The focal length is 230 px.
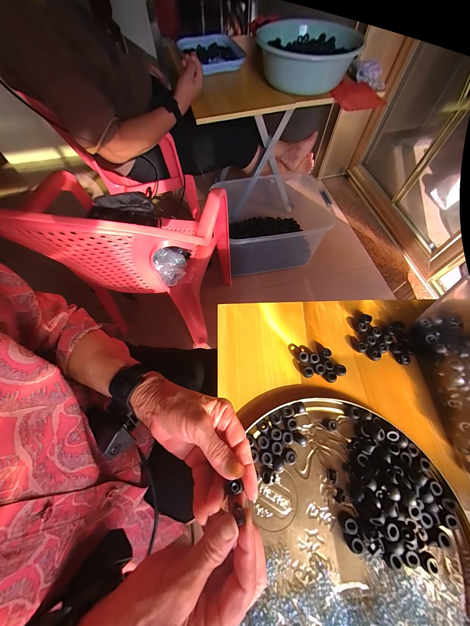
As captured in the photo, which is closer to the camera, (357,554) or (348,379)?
(357,554)

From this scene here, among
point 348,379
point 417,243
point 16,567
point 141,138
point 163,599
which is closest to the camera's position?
point 163,599

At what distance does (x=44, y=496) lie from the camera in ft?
0.70

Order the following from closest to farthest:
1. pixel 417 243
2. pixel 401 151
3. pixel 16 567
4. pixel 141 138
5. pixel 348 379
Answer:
pixel 16 567 < pixel 348 379 < pixel 141 138 < pixel 417 243 < pixel 401 151

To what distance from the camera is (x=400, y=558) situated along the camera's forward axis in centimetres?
24.3

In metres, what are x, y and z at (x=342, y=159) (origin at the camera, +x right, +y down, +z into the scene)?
(0.605, -0.864, 1.265)

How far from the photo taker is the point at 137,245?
14.79 inches

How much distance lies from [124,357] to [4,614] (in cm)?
21.6

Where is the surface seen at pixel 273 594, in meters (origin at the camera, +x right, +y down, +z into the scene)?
(0.040, 0.298, 0.239)

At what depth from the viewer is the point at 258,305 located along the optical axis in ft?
1.32

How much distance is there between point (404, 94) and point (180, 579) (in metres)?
1.66

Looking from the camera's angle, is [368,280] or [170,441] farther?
[368,280]

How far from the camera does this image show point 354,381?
34.5cm

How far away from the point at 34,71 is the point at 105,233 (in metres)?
0.58

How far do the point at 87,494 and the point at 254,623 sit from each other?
213 mm

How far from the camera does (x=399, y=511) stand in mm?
257

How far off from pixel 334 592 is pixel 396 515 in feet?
0.34

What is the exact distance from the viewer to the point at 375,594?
0.24 metres

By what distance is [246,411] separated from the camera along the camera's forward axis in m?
0.32

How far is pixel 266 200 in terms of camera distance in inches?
50.15

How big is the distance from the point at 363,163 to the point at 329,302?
1281 millimetres

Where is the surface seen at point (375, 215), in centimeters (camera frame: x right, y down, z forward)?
(74.9, -52.1, 120.4)

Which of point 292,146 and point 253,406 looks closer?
point 253,406
